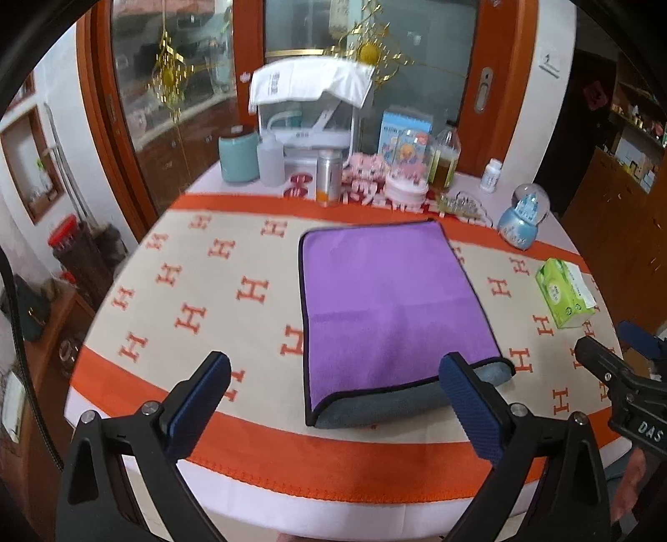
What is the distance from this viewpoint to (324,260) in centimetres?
42.3

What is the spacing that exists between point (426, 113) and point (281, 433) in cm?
86.9

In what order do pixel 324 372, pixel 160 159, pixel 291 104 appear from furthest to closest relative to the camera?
pixel 160 159
pixel 291 104
pixel 324 372

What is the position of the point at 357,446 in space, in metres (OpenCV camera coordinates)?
(0.030, 0.189, 0.251)

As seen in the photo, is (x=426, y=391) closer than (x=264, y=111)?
Yes

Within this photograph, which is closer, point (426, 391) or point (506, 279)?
point (426, 391)

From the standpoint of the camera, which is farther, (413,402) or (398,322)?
(398,322)

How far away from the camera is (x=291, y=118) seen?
0.555m

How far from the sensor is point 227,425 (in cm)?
25.6

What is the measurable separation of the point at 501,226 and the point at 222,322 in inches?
23.93

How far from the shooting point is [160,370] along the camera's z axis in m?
0.288

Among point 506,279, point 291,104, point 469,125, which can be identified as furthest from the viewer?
point 469,125

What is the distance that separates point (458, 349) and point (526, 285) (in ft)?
0.830

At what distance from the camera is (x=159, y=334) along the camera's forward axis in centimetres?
32.4

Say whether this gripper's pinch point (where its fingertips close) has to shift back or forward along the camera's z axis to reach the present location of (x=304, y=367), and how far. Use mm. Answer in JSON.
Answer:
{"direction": "forward", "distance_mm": 180}

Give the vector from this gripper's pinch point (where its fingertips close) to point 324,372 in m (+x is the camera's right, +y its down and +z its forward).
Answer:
(-0.010, 0.077, 0.176)

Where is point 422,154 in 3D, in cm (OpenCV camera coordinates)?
(22.7, -31.9, 55.5)

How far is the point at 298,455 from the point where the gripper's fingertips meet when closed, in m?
0.199

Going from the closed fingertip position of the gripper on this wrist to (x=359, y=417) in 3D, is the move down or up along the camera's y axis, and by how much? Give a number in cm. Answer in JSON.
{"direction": "down", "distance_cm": 11.7}

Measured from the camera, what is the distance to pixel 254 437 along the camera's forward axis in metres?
0.252

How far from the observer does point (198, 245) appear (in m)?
0.446

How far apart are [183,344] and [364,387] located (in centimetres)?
25.7

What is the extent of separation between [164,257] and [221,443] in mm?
360

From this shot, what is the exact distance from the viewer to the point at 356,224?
49.5 centimetres

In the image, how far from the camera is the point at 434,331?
34.7cm

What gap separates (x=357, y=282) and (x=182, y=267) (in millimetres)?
312

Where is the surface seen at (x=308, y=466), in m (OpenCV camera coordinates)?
(-0.026, 0.207, 0.234)
